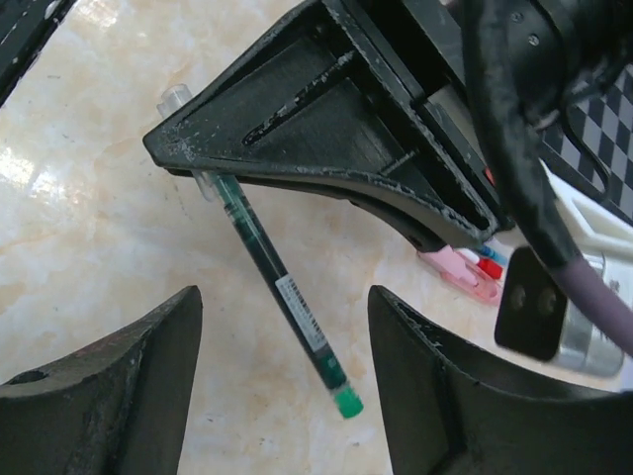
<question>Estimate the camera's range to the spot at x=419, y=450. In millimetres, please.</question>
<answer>95</answer>
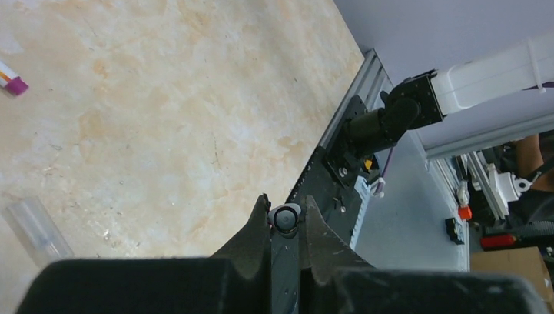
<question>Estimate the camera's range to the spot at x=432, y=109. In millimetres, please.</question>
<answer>418</answer>
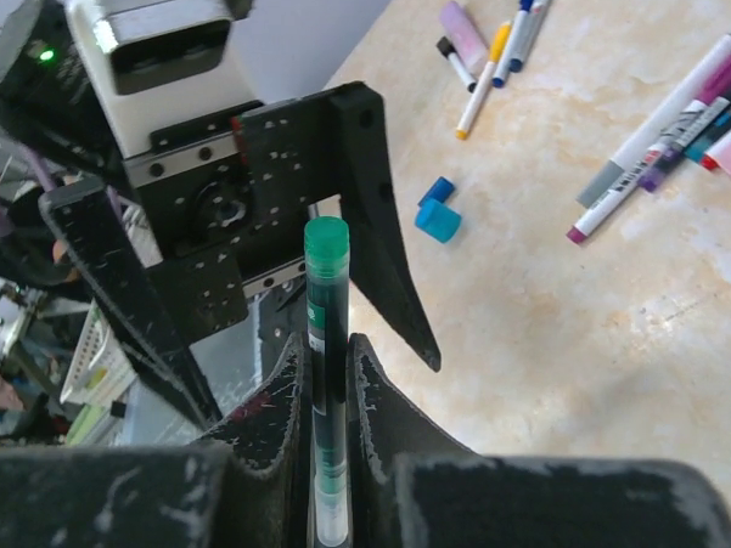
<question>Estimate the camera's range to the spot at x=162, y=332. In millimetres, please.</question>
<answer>195</answer>
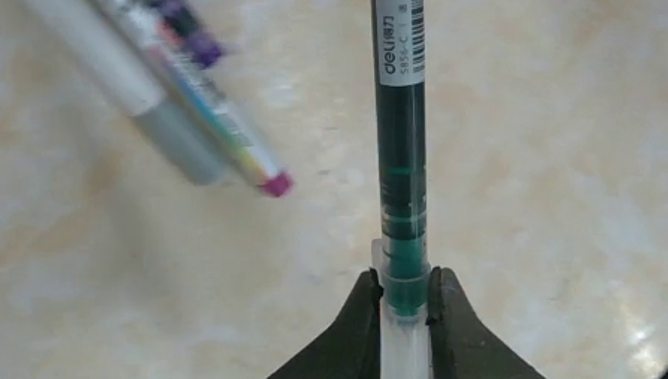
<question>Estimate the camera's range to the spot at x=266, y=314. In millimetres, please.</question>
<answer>238</answer>
